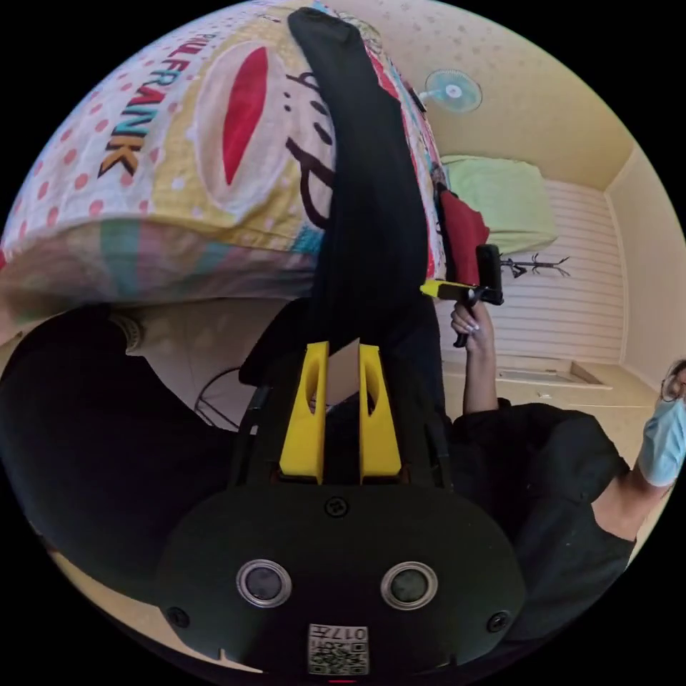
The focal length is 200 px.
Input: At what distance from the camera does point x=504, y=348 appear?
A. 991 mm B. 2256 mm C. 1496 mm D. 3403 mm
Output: B
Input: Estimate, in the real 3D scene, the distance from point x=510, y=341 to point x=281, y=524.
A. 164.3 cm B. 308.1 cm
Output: B
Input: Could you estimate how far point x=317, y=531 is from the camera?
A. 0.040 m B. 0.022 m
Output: A
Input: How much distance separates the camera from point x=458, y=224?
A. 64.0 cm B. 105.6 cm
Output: A
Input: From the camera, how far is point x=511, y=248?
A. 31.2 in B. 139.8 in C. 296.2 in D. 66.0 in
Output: D
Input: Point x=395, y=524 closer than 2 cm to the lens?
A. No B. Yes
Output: A
